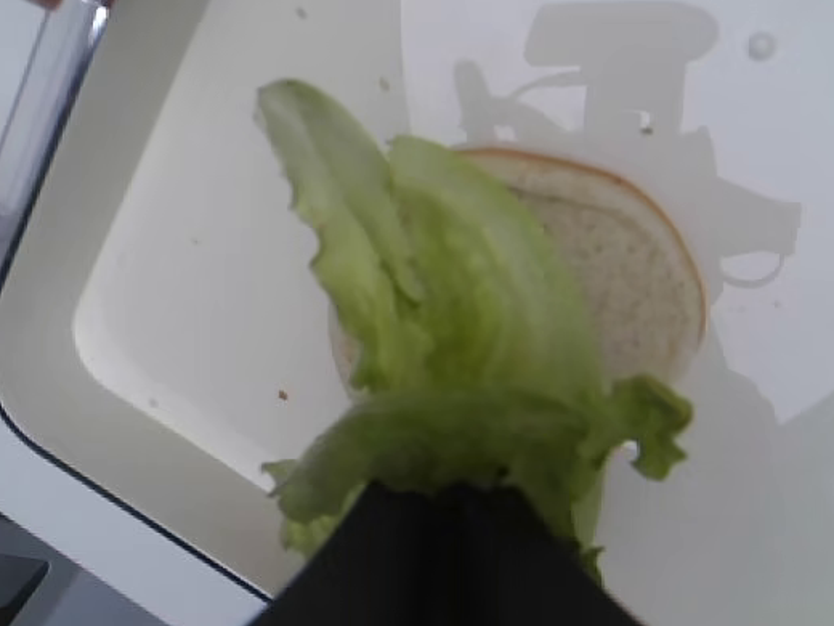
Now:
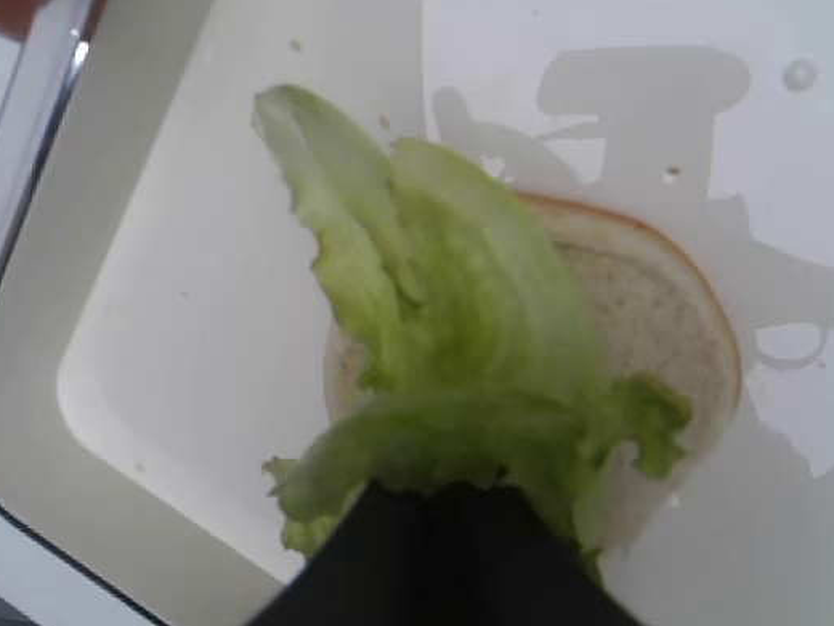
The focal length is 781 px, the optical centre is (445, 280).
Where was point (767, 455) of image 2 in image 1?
[727, 383]
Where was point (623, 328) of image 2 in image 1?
[601, 271]
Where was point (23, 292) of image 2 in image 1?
[44, 241]
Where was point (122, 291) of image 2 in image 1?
[135, 240]
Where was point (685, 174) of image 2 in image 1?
[658, 130]
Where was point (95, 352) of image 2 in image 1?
[110, 297]
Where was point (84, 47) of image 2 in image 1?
[103, 10]
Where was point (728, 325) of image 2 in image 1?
[695, 268]
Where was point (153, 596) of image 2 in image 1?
[172, 518]
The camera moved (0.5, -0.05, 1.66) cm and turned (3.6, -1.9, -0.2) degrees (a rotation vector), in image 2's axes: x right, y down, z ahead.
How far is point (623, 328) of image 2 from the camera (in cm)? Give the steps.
Match in image 1: (601, 271)
Lens distortion: small
With the camera's turn undone = (601, 271) rotated by (-3.6, 1.9, 0.2) degrees = (628, 321)
Disparity in y = 321 - 328 = -7 px, too small to triangulate
Depth ≈ 15.9 cm
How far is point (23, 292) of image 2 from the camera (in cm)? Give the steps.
Match in image 1: (44, 241)
Lens distortion: small
With the camera's turn undone = (44, 241) rotated by (-3.6, 1.9, 0.2) degrees = (77, 289)
Disparity in x = 77 - 23 = 54 px
Pixels from centre = 77 - 445 = -368 px
Depth = (focal length · move right - pixels from centre · move ahead) / disparity = (781 · 0.5 - (-368) · 1.66) / 54 = (390.5 - (-610.88)) / 54 = 1001.38 / 54 = 18.5 cm
